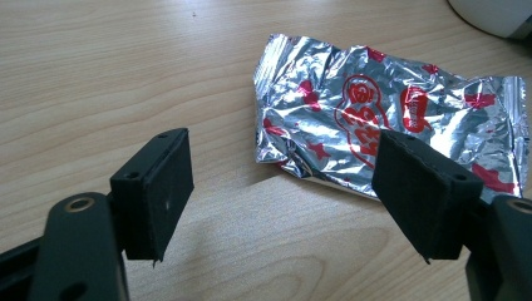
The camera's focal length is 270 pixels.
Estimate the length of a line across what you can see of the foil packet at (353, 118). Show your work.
True size ≈ 14.7 cm
Edges: (256, 99), (526, 153)
Size in the image = √((526 - 256)² + (153 - 99)²) = 275 px
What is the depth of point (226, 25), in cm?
21.9
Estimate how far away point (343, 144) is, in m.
0.149
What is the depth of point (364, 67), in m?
0.174
